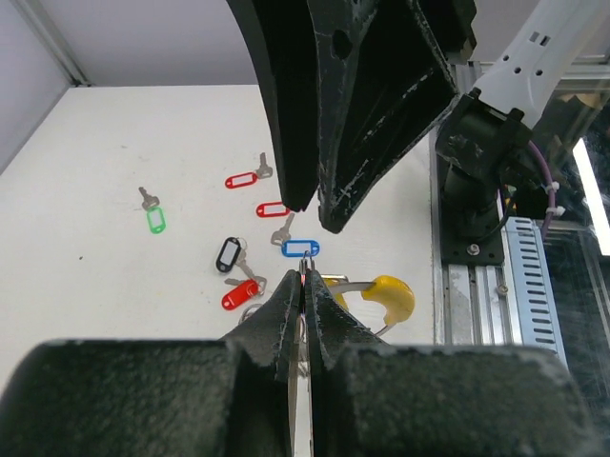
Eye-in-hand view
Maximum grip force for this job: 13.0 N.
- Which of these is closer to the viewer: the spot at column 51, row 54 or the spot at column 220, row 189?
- the spot at column 220, row 189
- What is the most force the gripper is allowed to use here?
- The gripper may use at most 13.0 N of force.
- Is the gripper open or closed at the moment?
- The gripper looks open, with a gap between its dark fingers.
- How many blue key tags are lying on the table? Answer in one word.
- One
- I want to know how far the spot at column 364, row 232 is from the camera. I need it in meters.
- 0.478 m
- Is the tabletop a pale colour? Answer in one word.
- Yes
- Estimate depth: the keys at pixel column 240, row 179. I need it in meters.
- 0.554 m
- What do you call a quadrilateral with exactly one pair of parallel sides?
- A trapezoid (or trapezium)
